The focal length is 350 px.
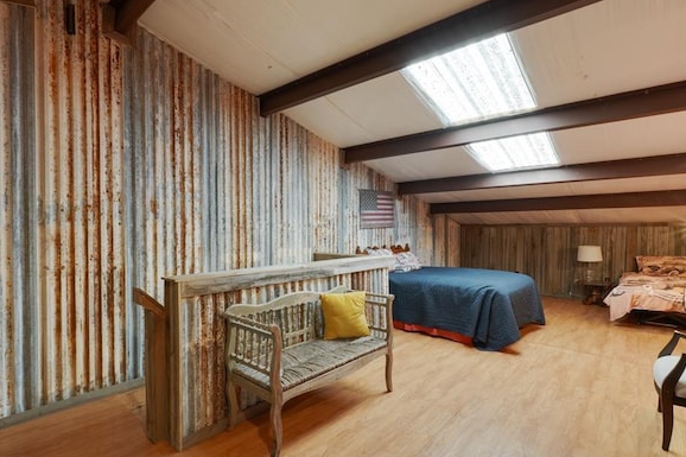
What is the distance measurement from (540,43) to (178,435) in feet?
11.4

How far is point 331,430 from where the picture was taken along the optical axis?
89.3 inches

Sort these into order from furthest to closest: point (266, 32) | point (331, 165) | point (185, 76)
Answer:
point (331, 165) → point (185, 76) → point (266, 32)

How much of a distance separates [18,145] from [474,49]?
3402 millimetres

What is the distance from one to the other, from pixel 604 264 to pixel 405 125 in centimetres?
486

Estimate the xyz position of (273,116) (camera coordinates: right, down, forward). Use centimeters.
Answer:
(-80, -128, 408)

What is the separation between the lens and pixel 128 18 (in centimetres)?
268

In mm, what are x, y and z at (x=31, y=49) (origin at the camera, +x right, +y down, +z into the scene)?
(-2151, -1236, 2443)

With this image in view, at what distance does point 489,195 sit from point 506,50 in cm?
378

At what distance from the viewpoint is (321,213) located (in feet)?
15.5

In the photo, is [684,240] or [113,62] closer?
[113,62]

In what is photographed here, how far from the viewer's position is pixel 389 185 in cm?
613

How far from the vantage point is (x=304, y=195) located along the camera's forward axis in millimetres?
4475

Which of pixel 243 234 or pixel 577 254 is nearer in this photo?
pixel 243 234

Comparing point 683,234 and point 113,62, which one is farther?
point 683,234

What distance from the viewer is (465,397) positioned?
272 cm

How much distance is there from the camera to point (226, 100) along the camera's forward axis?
142 inches

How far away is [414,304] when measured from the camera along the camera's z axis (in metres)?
4.50

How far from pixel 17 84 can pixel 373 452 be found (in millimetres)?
3298

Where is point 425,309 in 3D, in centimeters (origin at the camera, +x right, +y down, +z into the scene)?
(102, 100, 438)

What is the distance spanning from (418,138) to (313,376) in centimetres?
312

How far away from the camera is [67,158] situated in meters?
2.59

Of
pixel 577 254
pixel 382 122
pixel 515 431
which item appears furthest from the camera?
pixel 577 254
